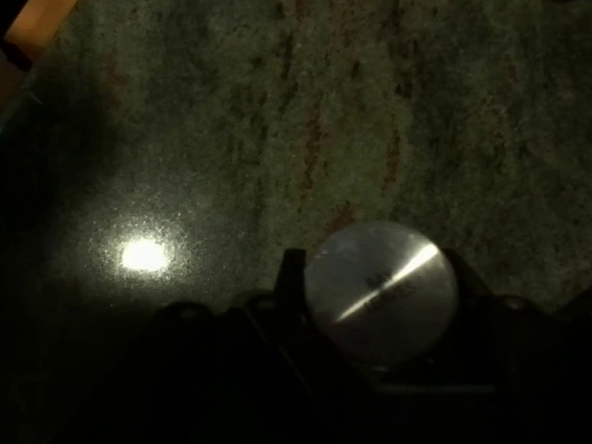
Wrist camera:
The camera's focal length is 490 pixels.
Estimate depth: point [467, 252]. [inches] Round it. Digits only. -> 14
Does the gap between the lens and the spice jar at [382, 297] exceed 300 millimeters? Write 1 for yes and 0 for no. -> 0
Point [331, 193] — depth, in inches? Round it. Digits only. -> 14
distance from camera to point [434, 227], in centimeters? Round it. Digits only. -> 35
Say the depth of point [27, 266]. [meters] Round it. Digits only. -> 0.32
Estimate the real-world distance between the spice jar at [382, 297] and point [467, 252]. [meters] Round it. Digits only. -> 0.23
